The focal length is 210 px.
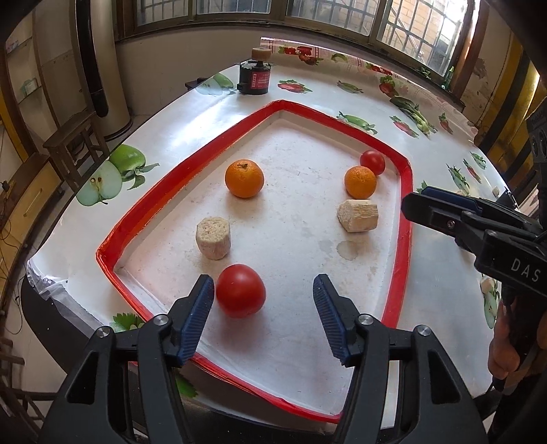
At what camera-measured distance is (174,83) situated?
132.0 centimetres

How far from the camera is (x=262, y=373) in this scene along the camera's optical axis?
4.37 inches

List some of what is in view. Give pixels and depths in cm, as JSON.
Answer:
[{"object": "red-rimmed white tray", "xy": [397, 161], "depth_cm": 23.6}]

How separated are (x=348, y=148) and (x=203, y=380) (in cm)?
30.2

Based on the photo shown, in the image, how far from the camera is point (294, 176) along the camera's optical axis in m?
0.216

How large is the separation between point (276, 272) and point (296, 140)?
0.587 feet

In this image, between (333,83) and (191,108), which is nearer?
(191,108)

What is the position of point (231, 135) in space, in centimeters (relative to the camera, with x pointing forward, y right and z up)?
(21.5, -3.5, 9.7)

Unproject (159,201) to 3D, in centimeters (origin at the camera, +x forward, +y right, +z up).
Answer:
(16.5, -8.8, 2.0)

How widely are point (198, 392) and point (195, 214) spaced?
141mm

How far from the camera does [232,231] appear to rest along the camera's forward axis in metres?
0.171

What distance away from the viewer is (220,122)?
0.271 meters

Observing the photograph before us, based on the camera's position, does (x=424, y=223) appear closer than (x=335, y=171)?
Yes

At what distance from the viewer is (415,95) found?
46.3 cm

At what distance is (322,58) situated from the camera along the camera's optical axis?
420 mm

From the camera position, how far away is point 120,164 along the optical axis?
19.2cm

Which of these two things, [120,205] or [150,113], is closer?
[120,205]

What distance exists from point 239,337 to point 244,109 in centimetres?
31.3
